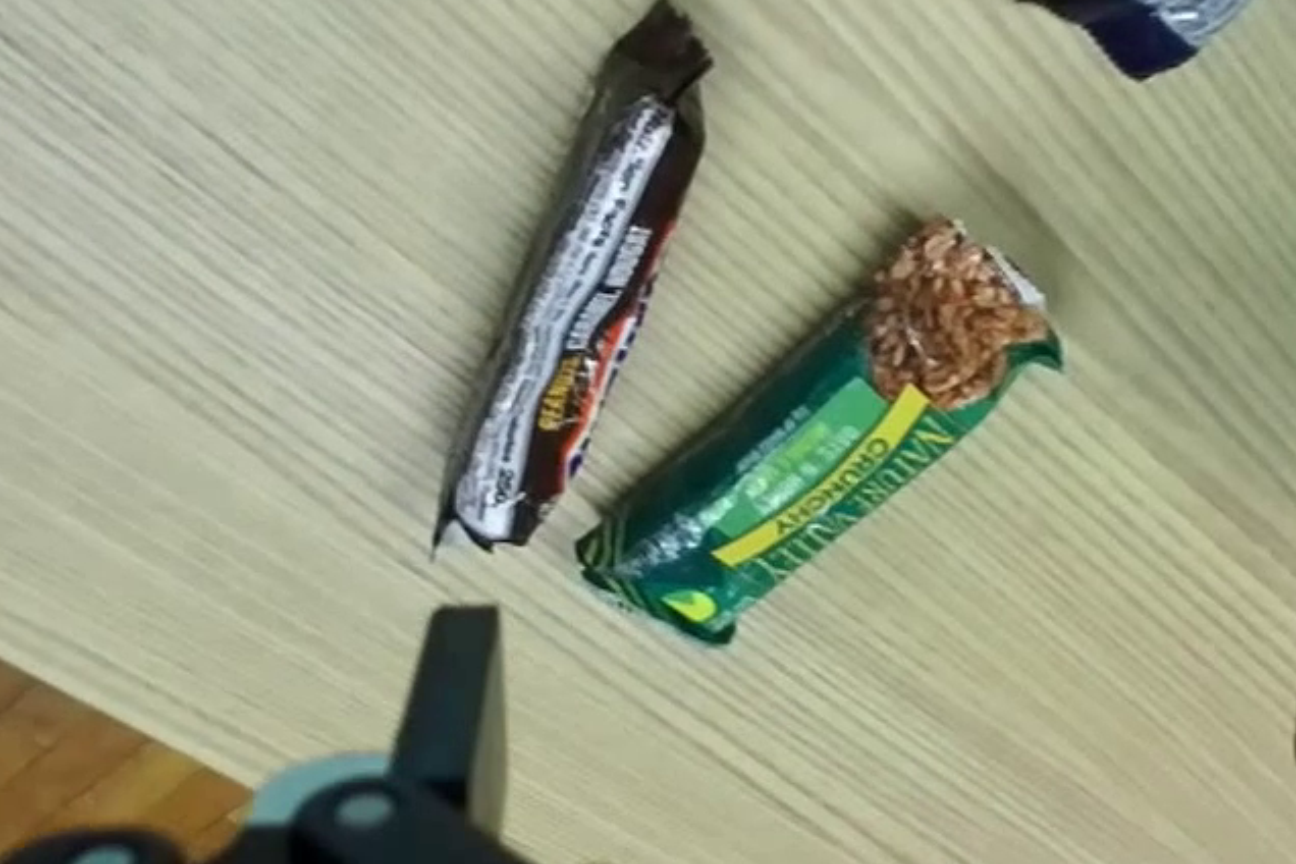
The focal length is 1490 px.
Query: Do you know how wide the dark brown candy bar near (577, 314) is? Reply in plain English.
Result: A grasp on the dark brown candy bar near (577, 314) requires a jaw opening of about 2.8 cm.
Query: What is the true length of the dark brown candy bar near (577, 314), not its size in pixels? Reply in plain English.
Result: Taking its longest dimension, the dark brown candy bar near (577, 314) measures about 12.8 cm.
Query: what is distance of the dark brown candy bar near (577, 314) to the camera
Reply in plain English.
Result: The camera is separated from the dark brown candy bar near (577, 314) by 32.4 cm.
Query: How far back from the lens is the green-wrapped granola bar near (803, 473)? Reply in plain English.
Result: In camera coordinates, the green-wrapped granola bar near (803, 473) has a depth of 35.7 cm.
